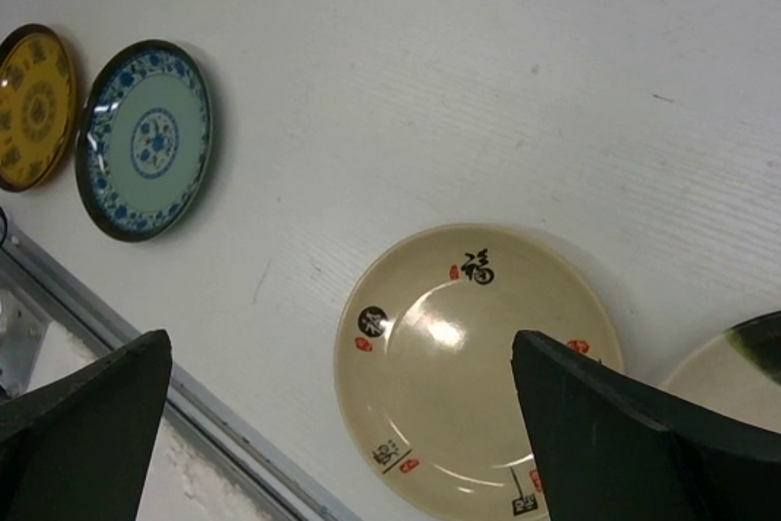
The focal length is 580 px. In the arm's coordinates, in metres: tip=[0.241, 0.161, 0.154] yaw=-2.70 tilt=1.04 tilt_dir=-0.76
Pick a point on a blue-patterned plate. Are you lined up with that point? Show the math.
Blue-patterned plate: at (145, 121)
Where the gripper would land if lowered vertically: (513, 327)
Error right in the image: about -0.270 m
Error up in the image: about 0.154 m
Image right, in the arm's axes = (cos(yaw), sin(yaw)) = (cos(-2.70), sin(-2.70)) = (-0.904, -0.427)
Image up, in the arm's axes = (-sin(yaw), cos(yaw)) = (0.427, -0.904)
Move = error right * image right + error up * image up = -0.270 * (-0.904, -0.427) + 0.154 * (0.427, -0.904) = (0.310, -0.024) m
New position = tip + move = (0.241, 0.161) + (0.310, -0.024) = (0.551, 0.137) m
Length of the move = sqrt(0.310^2 + (-0.024)^2) = 0.311 m
Lined up (within 0.02 m)? 0.311 >= 0.02, so no
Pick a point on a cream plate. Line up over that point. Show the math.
Cream plate: at (437, 310)
Where the gripper would land if lowered vertically: (513, 327)
Error right in the image: about -0.040 m
Error up in the image: about 0.009 m
Image right, in the arm's axes = (cos(yaw), sin(yaw)) = (cos(-2.70), sin(-2.70)) = (-0.904, -0.427)
Image up, in the arm's axes = (-sin(yaw), cos(yaw)) = (0.427, -0.904)
Move = error right * image right + error up * image up = -0.040 * (-0.904, -0.427) + 0.009 * (0.427, -0.904) = (0.040, 0.009) m
New position = tip + move = (0.241, 0.161) + (0.040, 0.009) = (0.281, 0.170) m
Length of the move = sqrt(0.040^2 + 0.009^2) = 0.041 m
Lined up to begin with (within 0.02 m)? 0.041 >= 0.02, so no
